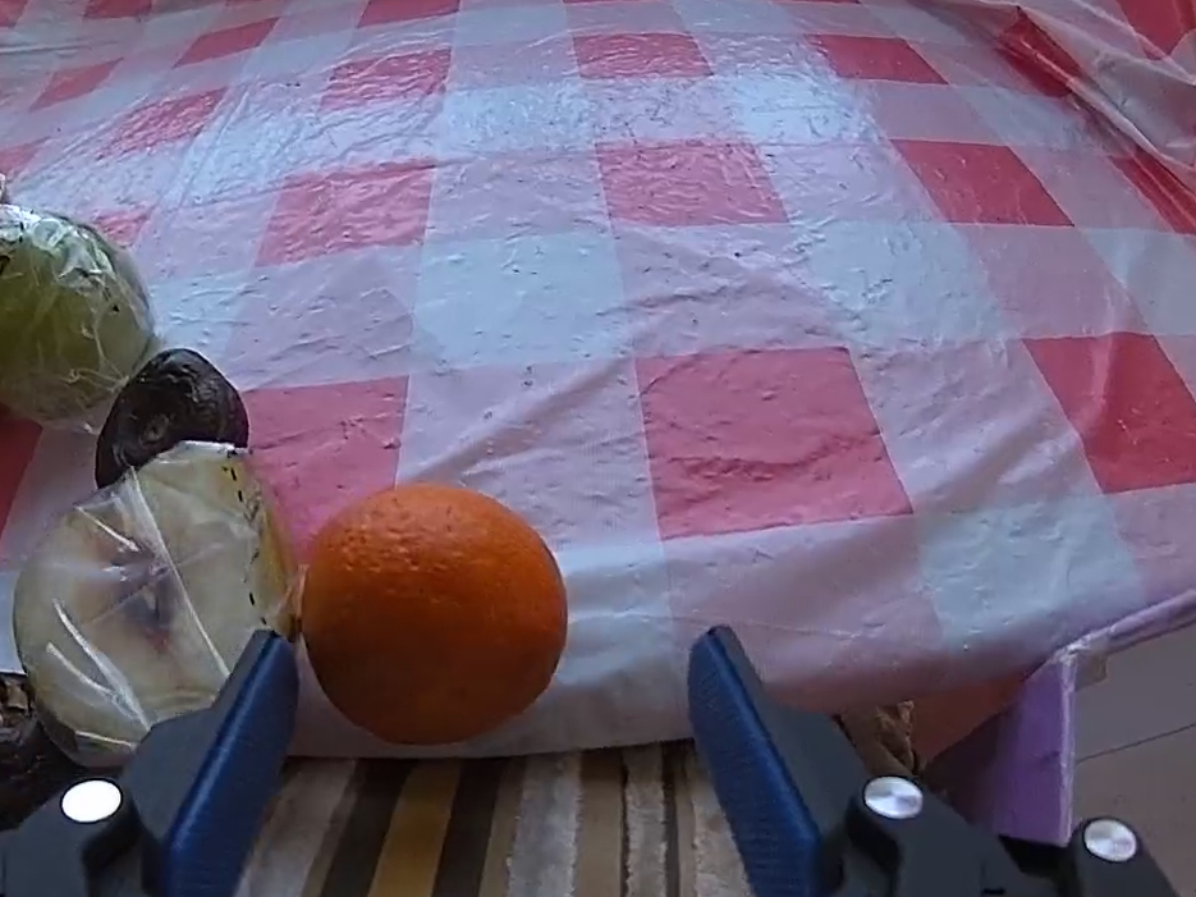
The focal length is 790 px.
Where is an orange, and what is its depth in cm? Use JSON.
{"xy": [432, 614], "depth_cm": 11.9}
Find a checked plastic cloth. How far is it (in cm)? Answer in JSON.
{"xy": [627, 184], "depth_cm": 24.7}
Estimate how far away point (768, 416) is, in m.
0.179
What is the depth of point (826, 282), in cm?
20.7
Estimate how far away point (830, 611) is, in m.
0.146
